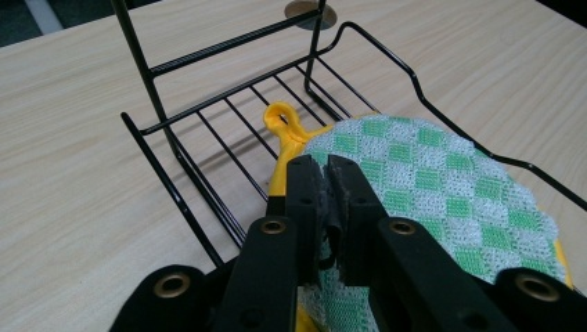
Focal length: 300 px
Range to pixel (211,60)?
23.4 cm, roughly.
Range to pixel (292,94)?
21.3 cm, roughly.
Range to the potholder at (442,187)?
12.0 cm, roughly.
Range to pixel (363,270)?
7.9 cm, roughly.
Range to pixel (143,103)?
20.6 cm, roughly.
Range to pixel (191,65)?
22.8 cm, roughly.
